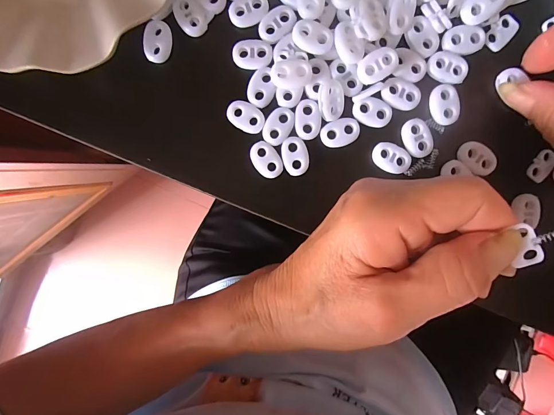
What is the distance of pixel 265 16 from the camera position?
0.18 m

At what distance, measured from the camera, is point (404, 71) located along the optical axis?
18.2cm

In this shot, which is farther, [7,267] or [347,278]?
[7,267]

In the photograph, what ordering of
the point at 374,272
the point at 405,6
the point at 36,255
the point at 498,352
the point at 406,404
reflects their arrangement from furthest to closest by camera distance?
the point at 36,255 → the point at 498,352 → the point at 406,404 → the point at 405,6 → the point at 374,272

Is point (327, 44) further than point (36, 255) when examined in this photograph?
No

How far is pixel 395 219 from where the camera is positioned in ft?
0.41

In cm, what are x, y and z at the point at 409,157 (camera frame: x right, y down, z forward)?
(7.7, -2.9, 18.7)

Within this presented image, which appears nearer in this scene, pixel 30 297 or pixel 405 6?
pixel 405 6

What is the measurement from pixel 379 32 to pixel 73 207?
32.69 inches

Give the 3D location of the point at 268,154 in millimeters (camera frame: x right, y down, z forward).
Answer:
(-5, -31, 189)

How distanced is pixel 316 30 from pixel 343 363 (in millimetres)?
241

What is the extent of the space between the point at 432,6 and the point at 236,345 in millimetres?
208

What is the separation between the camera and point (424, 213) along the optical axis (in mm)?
123

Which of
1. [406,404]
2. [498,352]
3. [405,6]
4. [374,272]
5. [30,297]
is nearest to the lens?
[374,272]

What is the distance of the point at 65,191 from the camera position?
723mm

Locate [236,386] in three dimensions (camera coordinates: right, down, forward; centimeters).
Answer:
(-3.0, 13.5, 24.3)

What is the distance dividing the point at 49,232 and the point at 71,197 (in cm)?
15.7

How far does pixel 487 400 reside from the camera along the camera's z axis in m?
0.62

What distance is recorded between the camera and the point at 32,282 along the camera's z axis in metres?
1.05

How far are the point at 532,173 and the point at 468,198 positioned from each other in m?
0.10

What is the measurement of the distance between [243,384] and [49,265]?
1.06 meters

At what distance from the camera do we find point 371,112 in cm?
18.5

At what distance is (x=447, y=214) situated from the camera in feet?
0.41
